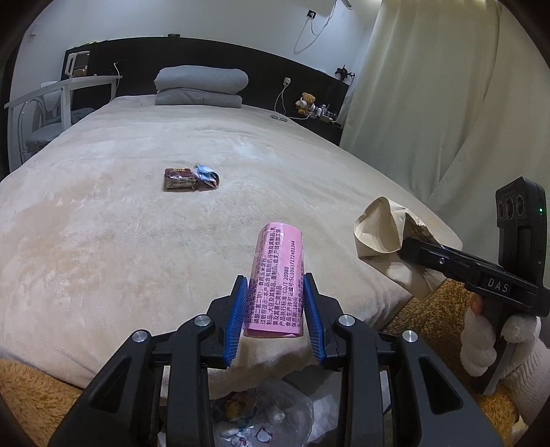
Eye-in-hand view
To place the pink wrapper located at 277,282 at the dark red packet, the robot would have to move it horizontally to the left in the image.
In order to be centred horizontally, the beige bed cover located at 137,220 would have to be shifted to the right.
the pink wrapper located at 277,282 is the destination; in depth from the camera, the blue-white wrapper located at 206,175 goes closer
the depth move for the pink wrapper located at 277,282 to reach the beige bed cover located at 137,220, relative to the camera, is farther
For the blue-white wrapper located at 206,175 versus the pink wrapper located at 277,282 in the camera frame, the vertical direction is up.
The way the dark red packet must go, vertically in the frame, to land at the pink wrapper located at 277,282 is down.
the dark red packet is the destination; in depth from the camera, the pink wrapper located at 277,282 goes farther
